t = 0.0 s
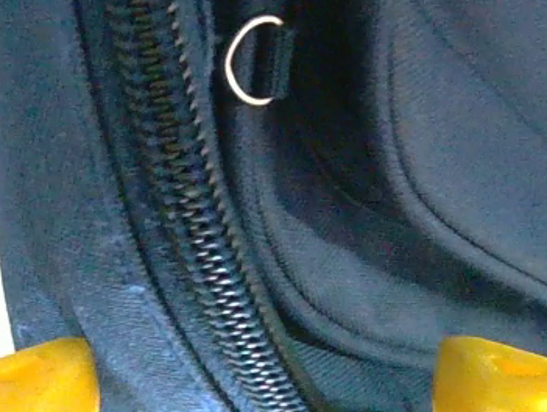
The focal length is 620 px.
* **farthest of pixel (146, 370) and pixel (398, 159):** pixel (398, 159)
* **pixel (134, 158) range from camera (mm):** 82
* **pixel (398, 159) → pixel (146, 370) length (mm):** 67
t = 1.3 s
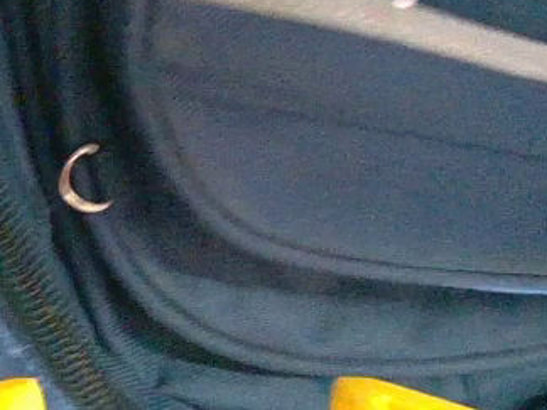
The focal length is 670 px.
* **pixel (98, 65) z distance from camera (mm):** 133
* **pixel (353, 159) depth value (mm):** 158
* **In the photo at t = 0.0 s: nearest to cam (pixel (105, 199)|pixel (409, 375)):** pixel (105, 199)
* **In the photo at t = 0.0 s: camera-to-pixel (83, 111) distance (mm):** 80
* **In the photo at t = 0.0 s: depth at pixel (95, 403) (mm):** 95
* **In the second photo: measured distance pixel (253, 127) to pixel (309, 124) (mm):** 14
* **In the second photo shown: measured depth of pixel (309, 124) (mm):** 150
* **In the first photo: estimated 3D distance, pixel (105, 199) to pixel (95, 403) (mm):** 32
